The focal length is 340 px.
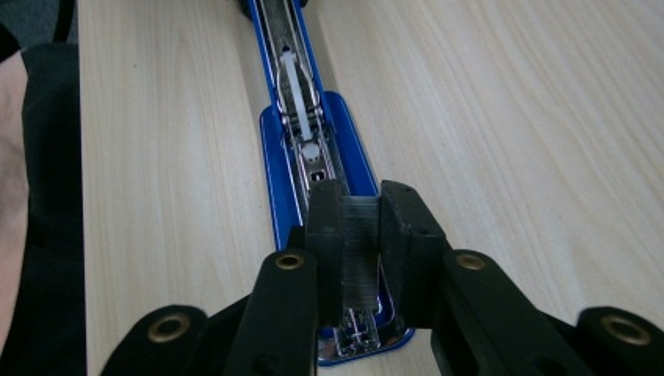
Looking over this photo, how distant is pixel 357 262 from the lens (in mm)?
101

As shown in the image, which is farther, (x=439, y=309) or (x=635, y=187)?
(x=635, y=187)

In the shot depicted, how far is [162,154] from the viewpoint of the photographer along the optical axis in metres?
0.195

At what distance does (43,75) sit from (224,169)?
16.4 centimetres

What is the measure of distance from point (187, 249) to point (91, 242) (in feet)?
0.177

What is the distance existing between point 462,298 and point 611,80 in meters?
0.206

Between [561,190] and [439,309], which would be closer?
[439,309]

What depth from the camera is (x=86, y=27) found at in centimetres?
22.8

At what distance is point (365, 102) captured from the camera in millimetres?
197

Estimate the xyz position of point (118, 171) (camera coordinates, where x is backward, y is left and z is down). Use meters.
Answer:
(-0.193, 0.122, -0.009)

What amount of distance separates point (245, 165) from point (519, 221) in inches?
5.79

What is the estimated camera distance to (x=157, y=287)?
0.564ft

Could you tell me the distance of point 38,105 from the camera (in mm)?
220

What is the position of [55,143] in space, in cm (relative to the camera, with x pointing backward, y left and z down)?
(-21.0, 17.2, -2.8)

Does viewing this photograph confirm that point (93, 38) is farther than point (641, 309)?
Yes

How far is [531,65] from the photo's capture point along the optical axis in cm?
19.8

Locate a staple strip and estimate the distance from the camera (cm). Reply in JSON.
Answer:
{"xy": [360, 259], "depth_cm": 10.1}

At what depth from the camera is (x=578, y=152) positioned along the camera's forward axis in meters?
0.180
